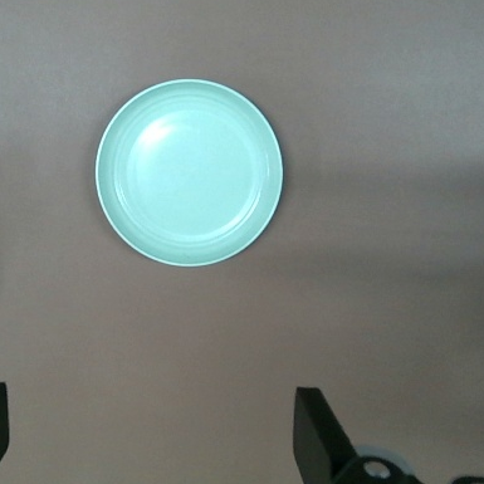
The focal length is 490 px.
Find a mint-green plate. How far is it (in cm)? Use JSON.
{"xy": [187, 167], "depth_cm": 53.8}
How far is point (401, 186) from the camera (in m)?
0.54
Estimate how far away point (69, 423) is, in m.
0.61
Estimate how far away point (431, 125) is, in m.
0.53
